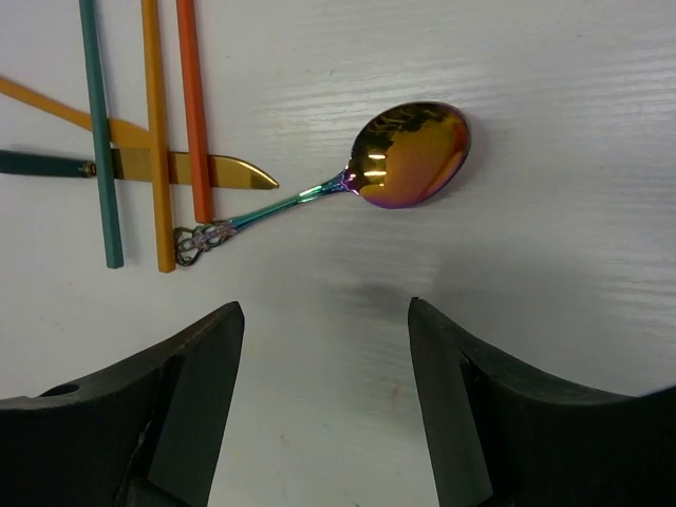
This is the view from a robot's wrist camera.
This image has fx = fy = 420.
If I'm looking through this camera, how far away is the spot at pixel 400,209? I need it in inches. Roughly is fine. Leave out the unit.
6
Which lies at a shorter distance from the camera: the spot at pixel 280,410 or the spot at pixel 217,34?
spot at pixel 217,34
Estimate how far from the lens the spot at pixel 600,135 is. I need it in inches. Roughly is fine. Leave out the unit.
5
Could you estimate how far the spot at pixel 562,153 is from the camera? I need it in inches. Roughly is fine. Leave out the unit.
5
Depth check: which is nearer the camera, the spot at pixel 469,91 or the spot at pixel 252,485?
spot at pixel 469,91
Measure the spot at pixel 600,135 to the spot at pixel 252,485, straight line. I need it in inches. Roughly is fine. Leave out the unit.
9
